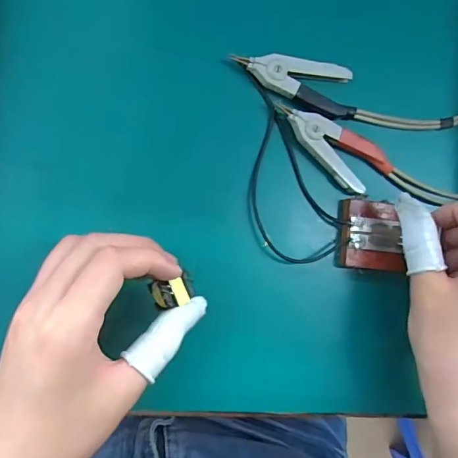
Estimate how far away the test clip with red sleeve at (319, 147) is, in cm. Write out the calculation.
Edge pixels: (279, 103), (365, 194)
True size ≈ 8.9 cm
Apparent size = √((365 − 279)² + (194 − 103)²) = 125 px
Focal length ≈ 440 px
Distance from the camera = focal length × true size / apparent size = 440 × 8.9 / 125 = 31.3 cm
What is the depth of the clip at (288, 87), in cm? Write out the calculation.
Edge pixels: (231, 56), (355, 113)
True size ≈ 9.7 cm
Apparent size = √((355 − 231)² + (113 − 56)²) = 136 px
Distance from the camera = focal length × true size / apparent size = 440 × 9.7 / 136 = 31.4 cm
